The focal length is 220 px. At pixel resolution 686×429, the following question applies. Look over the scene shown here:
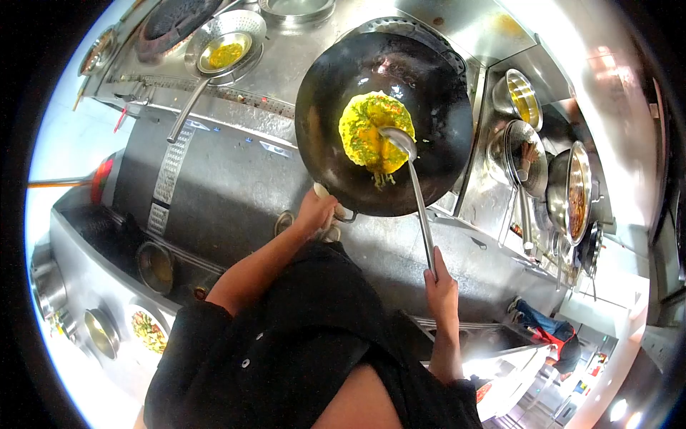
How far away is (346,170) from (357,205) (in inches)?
3.88

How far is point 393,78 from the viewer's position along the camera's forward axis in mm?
504

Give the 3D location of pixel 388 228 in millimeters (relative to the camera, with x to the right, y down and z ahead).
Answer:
(200, -3, 1537)

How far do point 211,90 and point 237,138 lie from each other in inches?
29.49

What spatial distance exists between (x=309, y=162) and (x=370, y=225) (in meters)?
1.07

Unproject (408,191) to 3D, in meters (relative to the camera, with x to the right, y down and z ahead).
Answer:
(0.140, -0.108, 0.619)

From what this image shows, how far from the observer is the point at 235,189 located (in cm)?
122.8

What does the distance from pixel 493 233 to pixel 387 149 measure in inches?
22.84

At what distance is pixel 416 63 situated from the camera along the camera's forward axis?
0.46 metres

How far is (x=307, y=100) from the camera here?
41.8cm

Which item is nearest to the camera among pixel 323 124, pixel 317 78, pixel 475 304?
pixel 317 78

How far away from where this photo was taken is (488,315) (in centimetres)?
197.4

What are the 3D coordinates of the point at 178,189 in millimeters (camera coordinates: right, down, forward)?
(-1239, -265, 1111)

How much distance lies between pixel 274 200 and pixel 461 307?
1.84m

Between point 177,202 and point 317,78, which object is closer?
point 317,78

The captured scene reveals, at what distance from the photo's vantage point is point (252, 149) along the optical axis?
1.24 meters

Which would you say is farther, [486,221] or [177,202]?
[177,202]

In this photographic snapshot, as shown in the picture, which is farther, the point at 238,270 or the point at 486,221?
the point at 486,221

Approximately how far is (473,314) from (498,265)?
1.863ft

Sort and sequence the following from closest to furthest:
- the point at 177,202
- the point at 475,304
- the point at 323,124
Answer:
1. the point at 323,124
2. the point at 177,202
3. the point at 475,304

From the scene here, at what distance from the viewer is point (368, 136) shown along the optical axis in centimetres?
59.4

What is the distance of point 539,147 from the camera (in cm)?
62.4

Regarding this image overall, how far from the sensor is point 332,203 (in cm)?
46.4
